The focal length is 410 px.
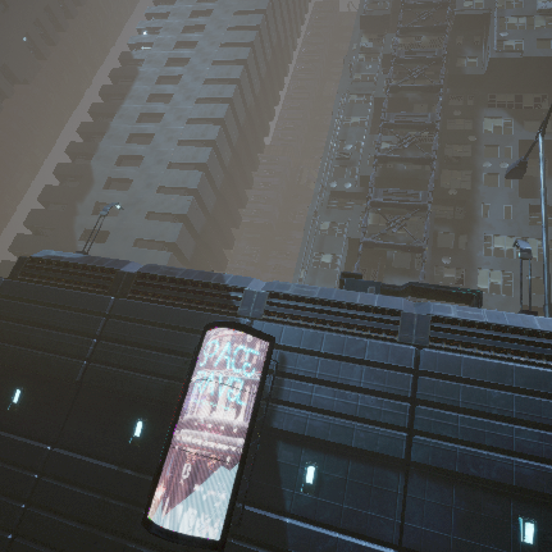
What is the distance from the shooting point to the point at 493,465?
1190 cm

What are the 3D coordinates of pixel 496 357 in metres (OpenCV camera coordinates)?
(7.32, 2.74, 13.80)

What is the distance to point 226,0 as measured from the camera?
170 ft

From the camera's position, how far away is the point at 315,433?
13.1 meters

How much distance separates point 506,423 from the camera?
12.4m

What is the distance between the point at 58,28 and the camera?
5915cm

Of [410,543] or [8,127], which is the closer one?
[410,543]

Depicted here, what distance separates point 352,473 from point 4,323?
50.2ft

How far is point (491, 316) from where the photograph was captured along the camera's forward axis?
14547 mm

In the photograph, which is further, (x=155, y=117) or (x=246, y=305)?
(x=155, y=117)

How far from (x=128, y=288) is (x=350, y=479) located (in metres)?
11.4

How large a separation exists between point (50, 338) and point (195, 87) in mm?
36729

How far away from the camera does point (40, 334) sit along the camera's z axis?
54.6 ft

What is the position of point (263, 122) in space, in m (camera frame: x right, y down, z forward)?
(-1.72, -20.12, 54.09)

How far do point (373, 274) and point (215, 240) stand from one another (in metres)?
18.3

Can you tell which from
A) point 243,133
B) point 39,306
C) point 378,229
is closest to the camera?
point 39,306

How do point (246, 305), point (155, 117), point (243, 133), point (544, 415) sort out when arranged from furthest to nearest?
point (243, 133)
point (155, 117)
point (246, 305)
point (544, 415)

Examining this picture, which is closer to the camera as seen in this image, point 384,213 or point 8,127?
point 384,213

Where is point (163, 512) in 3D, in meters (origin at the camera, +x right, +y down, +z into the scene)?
(-3.63, 7.62, 12.94)

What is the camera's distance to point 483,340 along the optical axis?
13.9 m

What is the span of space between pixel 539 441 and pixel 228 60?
46812 mm

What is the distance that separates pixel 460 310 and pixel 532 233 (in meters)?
20.0

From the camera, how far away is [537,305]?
2794 centimetres
